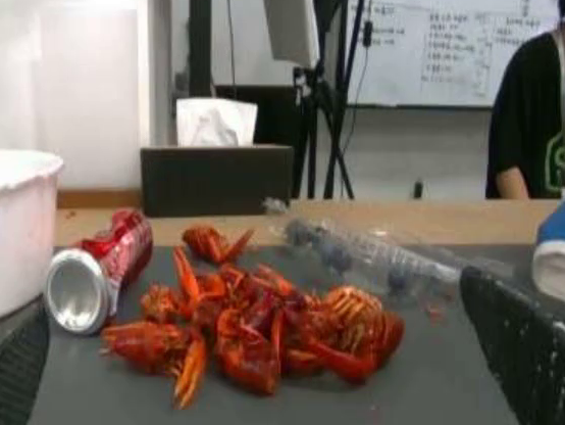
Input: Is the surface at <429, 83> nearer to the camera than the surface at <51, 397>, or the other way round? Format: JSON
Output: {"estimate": "surface at <51, 397>"}
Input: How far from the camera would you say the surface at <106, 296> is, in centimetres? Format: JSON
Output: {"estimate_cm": 38.2}
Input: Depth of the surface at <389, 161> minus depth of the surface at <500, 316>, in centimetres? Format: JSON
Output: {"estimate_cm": 285.3}
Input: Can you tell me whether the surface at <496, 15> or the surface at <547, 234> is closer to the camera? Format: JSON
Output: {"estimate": "surface at <547, 234>"}
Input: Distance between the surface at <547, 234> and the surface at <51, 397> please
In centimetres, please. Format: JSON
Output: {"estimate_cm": 46.8}
